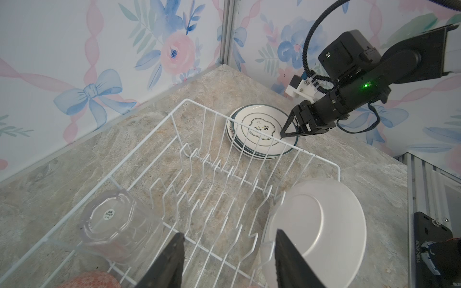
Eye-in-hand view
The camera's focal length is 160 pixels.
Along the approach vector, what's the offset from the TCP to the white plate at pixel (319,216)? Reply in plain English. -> I'd say 0.090 metres.
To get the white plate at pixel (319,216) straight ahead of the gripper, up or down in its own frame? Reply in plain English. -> You'd move down.
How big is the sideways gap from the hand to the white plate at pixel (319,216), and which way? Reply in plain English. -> 0.124 metres to the right, more or less.
